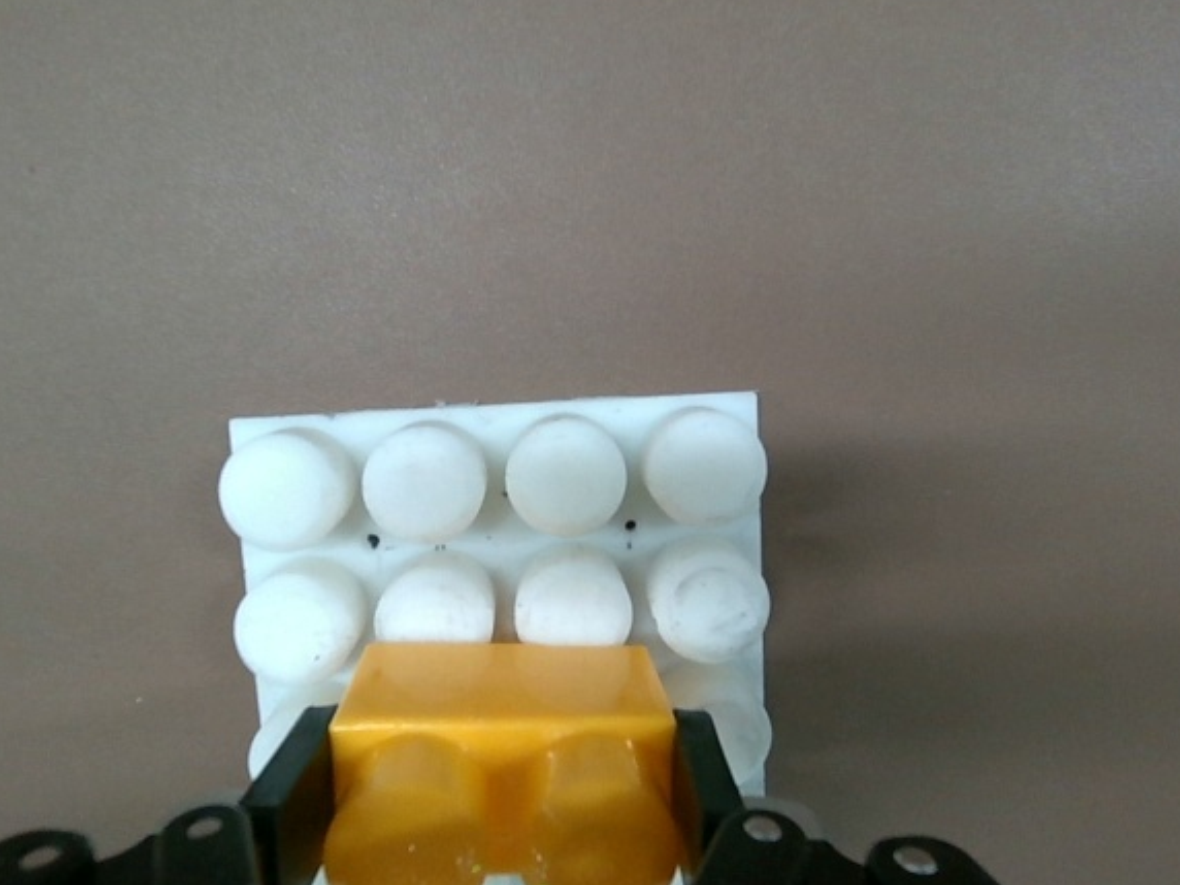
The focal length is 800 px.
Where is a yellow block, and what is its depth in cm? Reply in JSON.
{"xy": [483, 756], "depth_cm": 14.3}
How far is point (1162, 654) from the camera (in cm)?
20.8
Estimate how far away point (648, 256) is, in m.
0.193
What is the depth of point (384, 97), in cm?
18.8
